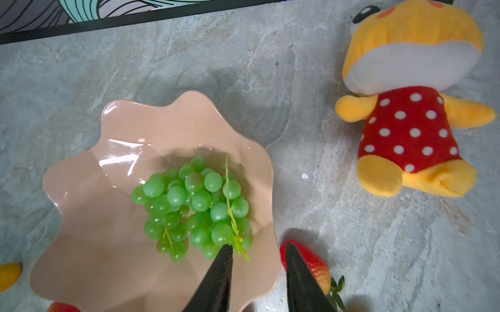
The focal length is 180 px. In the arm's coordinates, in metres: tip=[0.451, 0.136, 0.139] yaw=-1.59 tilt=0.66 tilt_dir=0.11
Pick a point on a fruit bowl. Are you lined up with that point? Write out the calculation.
Fruit bowl: pixel (101, 269)
Spot straight below the gripper: (263, 224)
Offset right in the image ≈ -0.181 m
Offset up in the image ≈ -0.048 m
Image right, in the arm's axes = (cos(yaw), sin(yaw)) = (cos(-1.59), sin(-1.59)) = (-0.019, -1.000)
Image up, in the arm's axes = (-sin(yaw), cos(yaw)) = (1.000, -0.019)
Move = offset right × image right + offset up × image up = -0.181 × (-0.019, -1.000) + (-0.048) × (1.000, -0.019) = (-0.045, 0.182) m
Target = tip + move = (0.451, 0.136) + (-0.045, 0.182) = (0.406, 0.318) m
Length of the move = √((-0.045)² + 0.182²) = 0.187 m
Lined up (within 0.02 m)? 0.187 ≥ 0.02, so no
